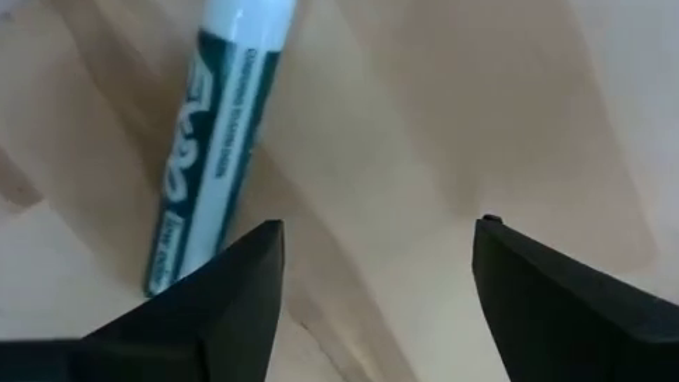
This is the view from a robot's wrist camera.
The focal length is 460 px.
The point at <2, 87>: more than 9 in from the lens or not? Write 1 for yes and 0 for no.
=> 0
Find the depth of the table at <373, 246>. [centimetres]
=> 12.4 cm
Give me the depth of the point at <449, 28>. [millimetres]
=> 101 mm
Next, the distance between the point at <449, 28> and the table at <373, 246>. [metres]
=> 0.058 m
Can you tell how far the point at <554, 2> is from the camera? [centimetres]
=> 9.8 cm
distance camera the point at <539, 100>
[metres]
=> 0.107 m
